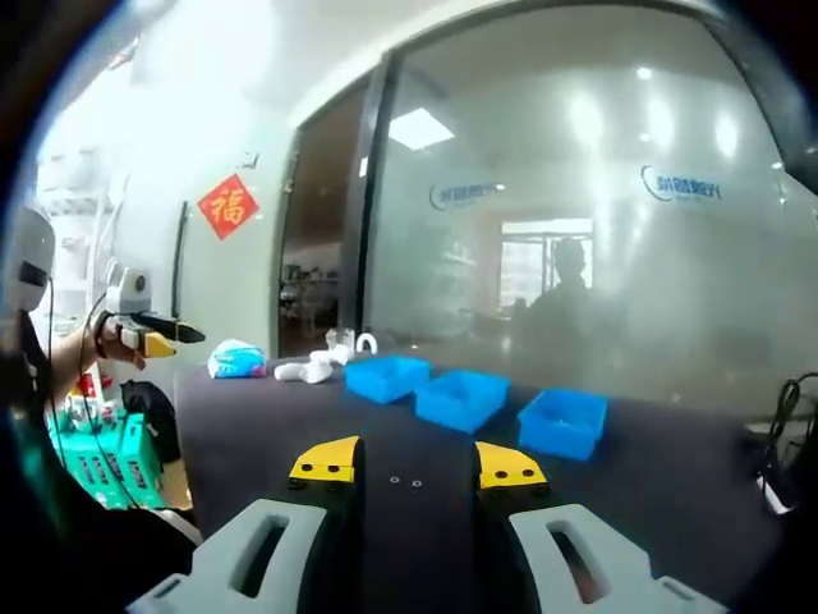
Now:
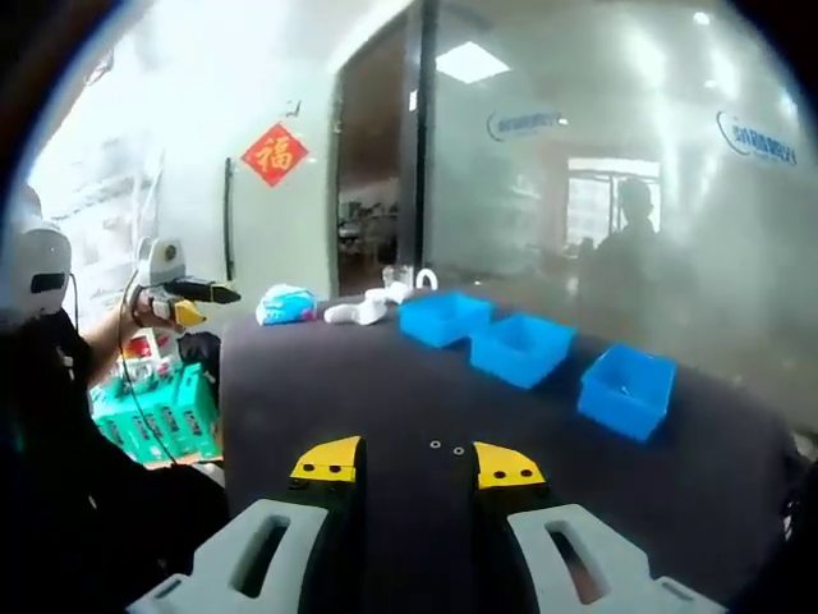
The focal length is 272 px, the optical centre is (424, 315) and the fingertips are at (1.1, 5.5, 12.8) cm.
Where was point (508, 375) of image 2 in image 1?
[451, 422]
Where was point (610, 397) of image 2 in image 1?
[549, 427]
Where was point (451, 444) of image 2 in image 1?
[409, 478]
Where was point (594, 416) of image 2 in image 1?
[536, 447]
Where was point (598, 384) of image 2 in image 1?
[537, 419]
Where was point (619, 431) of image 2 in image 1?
[560, 456]
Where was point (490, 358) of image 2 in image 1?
[434, 409]
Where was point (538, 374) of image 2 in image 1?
[479, 419]
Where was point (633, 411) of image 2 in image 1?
[572, 436]
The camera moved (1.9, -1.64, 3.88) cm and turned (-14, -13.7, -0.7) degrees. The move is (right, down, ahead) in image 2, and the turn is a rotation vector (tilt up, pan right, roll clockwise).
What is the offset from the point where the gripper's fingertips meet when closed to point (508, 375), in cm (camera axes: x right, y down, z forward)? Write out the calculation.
In image 1: (451, 422)
Lens distortion: too large to triangulate
Estimated depth ≈ 36.1 cm
Right of the camera ≈ 11.7 cm
Down from the camera ≈ 8.3 cm
Offset = (right, down, depth) − fingertips = (11.7, 8.3, 36.1) − (1.1, 5.5, 12.8) = (10.6, 2.8, 23.3) cm
Would the fingertips close on that exact spot? no
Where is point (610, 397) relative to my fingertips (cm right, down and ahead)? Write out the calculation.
In image 1: (549, 427)
Lens distortion: too large to triangulate
Estimated depth ≈ 24.7 cm
Right of the camera ≈ 21.3 cm
Down from the camera ≈ 9.3 cm
Offset = (right, down, depth) − fingertips = (21.3, 9.3, 24.7) − (1.1, 5.5, 12.8) = (20.2, 3.8, 11.9) cm
Would the fingertips close on that exact spot? no
